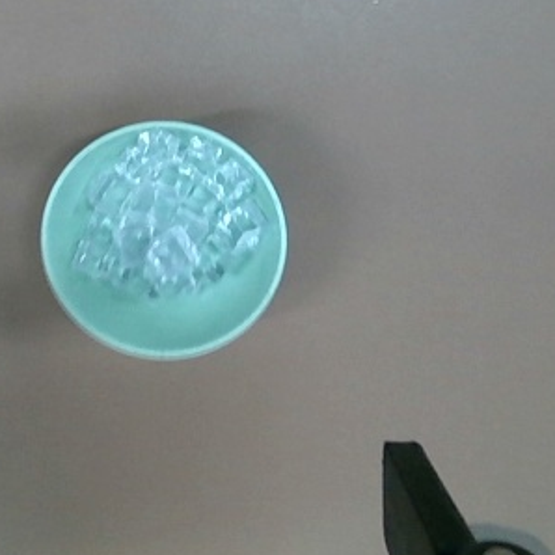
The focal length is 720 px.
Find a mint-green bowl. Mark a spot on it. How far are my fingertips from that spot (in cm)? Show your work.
Where the fingertips would meet: at (170, 457), depth ≈ 16.4 cm
Mint-green bowl: at (183, 326), depth ≈ 42.2 cm
Forward = object depth - fingertip depth = 42.2 - 16.4 = 25.8 cm
Right of the fingertips ≈ -1.0 cm
Down from the fingertips ≈ 1.7 cm
Distance = √(forward² + right² + down²) = √(25.8² + (-1.0)² + 1.7²) = 25.9 cm
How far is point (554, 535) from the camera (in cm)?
49.1
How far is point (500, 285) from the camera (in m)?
0.45
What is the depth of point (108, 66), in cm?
42.2
